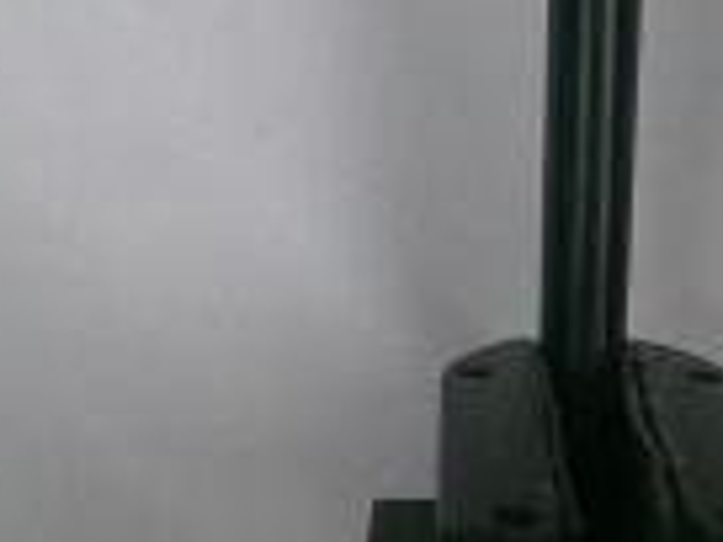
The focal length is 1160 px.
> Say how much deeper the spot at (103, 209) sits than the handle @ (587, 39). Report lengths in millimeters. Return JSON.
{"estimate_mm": 44}
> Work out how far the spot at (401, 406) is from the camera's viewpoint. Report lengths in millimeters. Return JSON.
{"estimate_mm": 132}
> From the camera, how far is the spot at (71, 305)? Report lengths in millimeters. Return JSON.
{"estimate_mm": 131}
